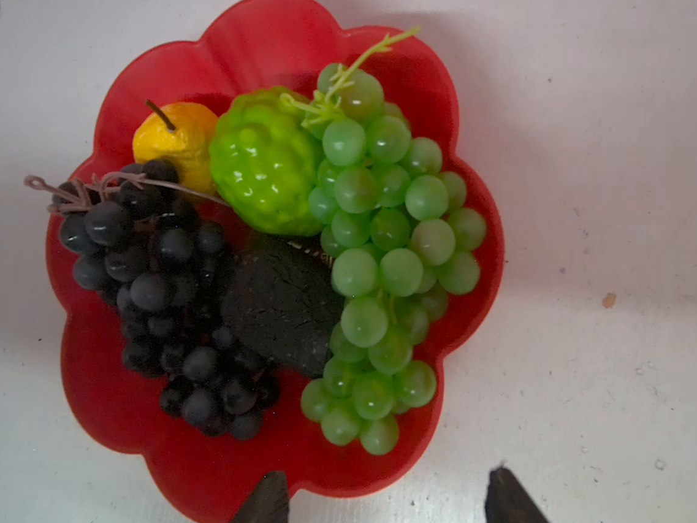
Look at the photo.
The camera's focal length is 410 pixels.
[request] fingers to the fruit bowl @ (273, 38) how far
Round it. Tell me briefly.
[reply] 0.23m, roughly.
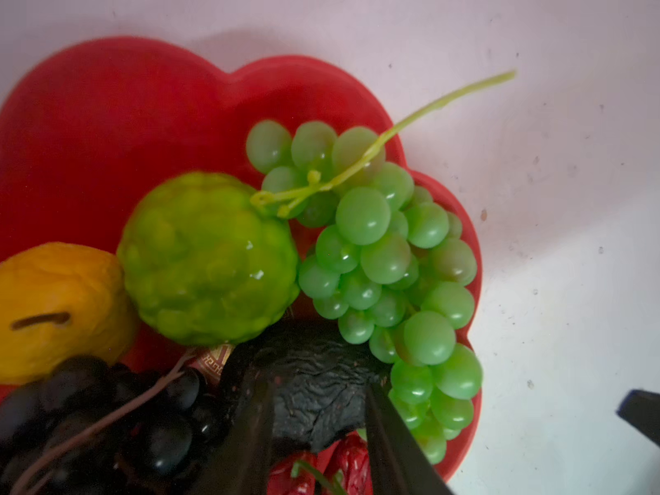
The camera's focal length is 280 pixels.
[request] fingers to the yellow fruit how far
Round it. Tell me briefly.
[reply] 0.09m, roughly.
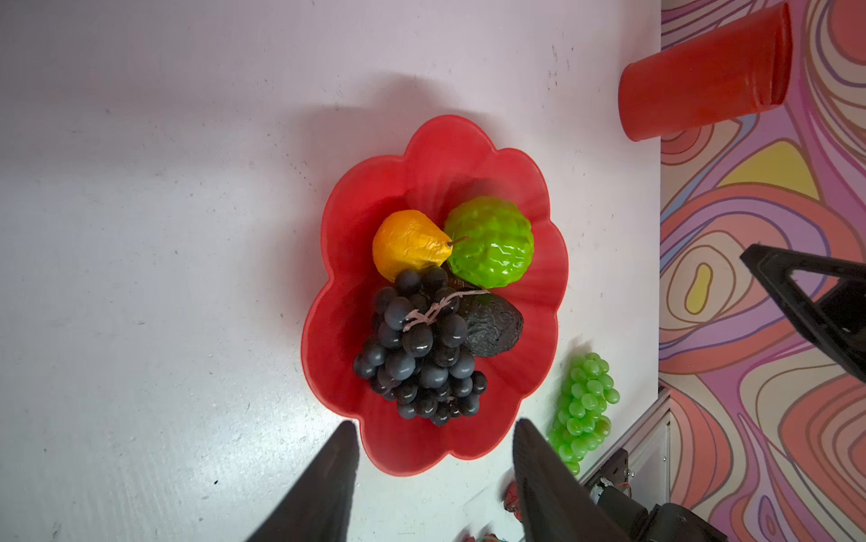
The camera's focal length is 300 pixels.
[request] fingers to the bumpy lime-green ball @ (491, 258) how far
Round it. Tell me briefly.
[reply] 0.15m, roughly.
